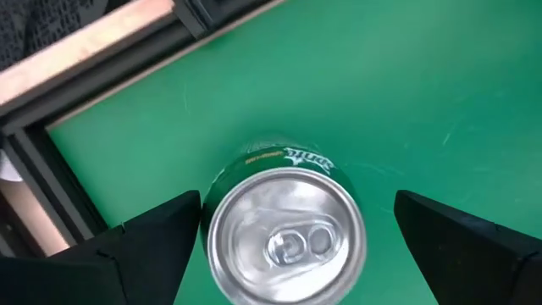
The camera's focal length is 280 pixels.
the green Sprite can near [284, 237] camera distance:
9.6 cm
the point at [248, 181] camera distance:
9.5 cm
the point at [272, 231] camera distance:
9.7 cm
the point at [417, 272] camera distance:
24.3 cm
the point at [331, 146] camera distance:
22.9 cm
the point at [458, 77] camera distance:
23.4 cm
